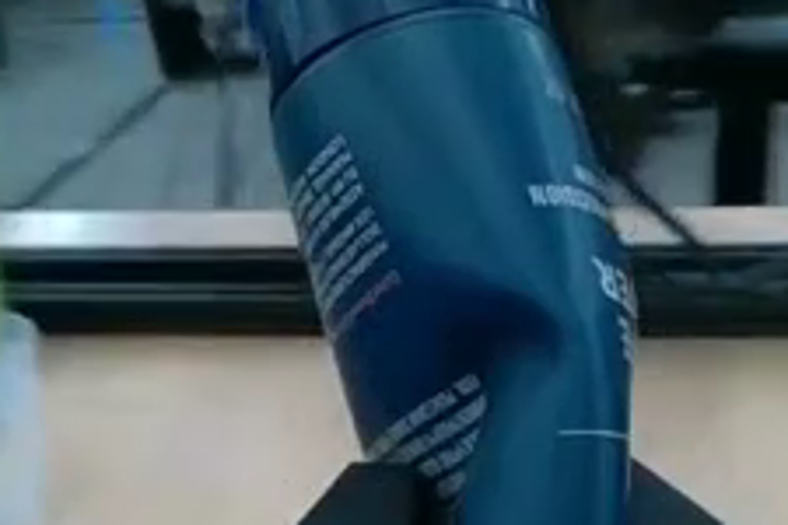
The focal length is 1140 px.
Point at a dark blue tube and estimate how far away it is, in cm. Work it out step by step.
Pixel: (436, 246)
Endpoints: (347, 400), (633, 345)
Apparent size = √((633 − 347)² + (400 − 345)²) = 291 px
Actual size ≈ 2.6 cm
Distance = focal length × actual size ÷ apparent size = 1140 × 2.6 ÷ 291 = 10.2 cm
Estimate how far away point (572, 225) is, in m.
0.097
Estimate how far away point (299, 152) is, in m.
0.108
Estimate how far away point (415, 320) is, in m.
0.097
